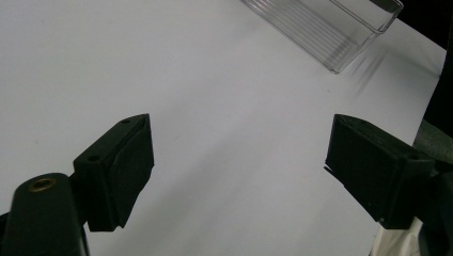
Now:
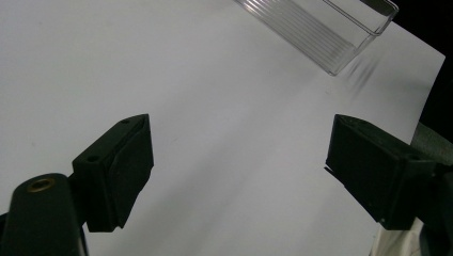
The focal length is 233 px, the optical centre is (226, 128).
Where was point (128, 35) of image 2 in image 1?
[129, 33]
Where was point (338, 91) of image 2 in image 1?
[340, 89]
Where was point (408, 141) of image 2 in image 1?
[410, 140]
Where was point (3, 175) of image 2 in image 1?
[6, 174]
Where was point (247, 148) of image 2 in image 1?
[247, 148]
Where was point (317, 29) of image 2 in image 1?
[320, 26]
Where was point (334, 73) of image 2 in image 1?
[337, 71]
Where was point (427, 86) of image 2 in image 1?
[432, 85]
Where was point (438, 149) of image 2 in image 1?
[443, 147]
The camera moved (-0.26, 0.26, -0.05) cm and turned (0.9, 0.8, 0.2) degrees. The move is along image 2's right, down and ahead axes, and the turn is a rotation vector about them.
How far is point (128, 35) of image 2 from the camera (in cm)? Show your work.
In image 1: (129, 33)
Lens distortion: small
Without the rotation = (129, 33) rotated by (-0.9, -0.8, -0.2) degrees = (125, 37)
Parallax in x = 125 − 128 = -3 px, too small to triangulate
Estimated depth ≈ 25.9 cm
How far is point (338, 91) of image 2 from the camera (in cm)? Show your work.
In image 1: (340, 89)
Lens distortion: small
Without the rotation = (340, 89) rotated by (-0.9, -0.8, -0.2) degrees = (336, 93)
Parallax in x = 336 − 338 = -2 px, too small to triangulate
Estimated depth ≈ 30.6 cm
